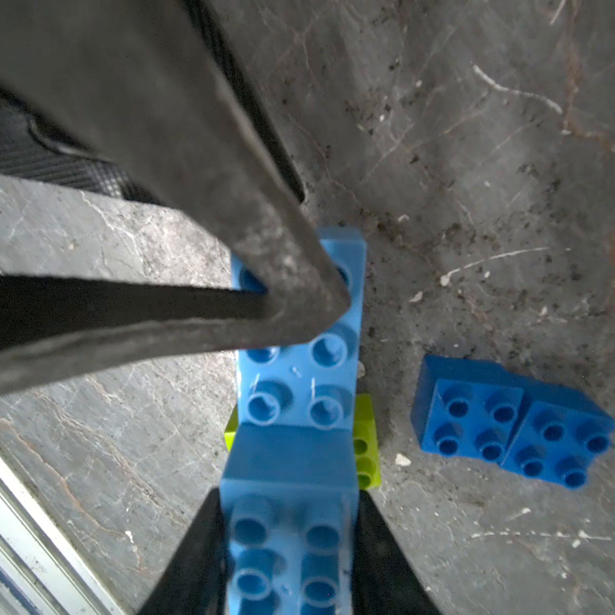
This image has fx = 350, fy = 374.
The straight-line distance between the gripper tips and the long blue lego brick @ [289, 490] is 0.022 m.
